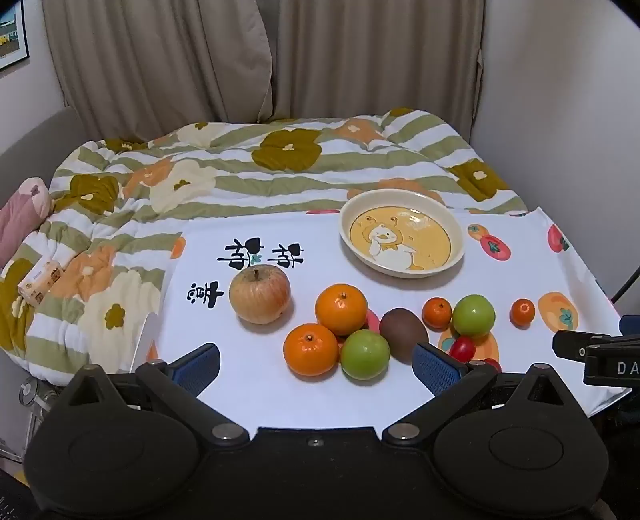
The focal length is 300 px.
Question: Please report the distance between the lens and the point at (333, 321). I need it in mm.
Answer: 327 millimeters

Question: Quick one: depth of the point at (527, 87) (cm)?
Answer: 79.1 centimeters

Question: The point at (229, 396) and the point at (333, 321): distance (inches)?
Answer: 5.7 inches

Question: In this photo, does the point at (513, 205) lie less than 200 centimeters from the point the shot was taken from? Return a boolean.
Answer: true

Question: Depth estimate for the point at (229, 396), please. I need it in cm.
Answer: 30.3 centimeters

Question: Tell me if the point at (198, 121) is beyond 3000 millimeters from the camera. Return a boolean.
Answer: false

